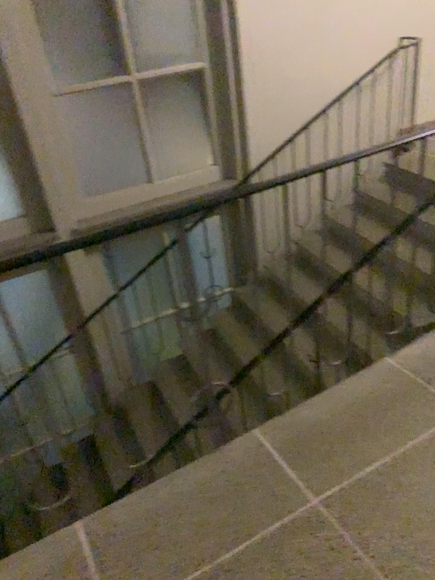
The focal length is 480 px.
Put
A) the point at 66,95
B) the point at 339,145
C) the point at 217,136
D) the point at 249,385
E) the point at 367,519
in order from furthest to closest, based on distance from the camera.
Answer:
the point at 339,145
the point at 217,136
the point at 66,95
the point at 249,385
the point at 367,519

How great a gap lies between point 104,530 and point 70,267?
284 centimetres

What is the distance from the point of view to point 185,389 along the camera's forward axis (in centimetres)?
405

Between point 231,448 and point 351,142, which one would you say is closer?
point 231,448

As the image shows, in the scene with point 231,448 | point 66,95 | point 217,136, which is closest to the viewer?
point 231,448

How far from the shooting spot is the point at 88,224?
394 cm

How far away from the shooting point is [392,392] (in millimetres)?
1886

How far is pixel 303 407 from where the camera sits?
188 cm

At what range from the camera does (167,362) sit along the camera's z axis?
4.27 m

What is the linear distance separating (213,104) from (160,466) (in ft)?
9.71

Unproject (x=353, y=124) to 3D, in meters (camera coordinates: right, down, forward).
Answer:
(1.30, -1.51, 4.58)

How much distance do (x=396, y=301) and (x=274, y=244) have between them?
1.52m

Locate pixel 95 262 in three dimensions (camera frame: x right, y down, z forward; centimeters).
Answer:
(-105, -18, 419)

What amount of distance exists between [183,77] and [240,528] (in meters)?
3.50

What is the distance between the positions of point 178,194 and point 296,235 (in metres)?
1.13

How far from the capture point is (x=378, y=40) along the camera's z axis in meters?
4.36

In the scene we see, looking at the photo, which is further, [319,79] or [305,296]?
[319,79]

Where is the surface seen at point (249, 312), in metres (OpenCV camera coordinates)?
(0.28, 0.25, 4.15)

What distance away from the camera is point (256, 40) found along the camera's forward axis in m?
3.86

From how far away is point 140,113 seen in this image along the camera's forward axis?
392cm

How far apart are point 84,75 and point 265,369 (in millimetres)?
2567

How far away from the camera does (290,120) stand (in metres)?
4.32

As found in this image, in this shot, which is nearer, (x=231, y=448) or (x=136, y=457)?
(x=231, y=448)
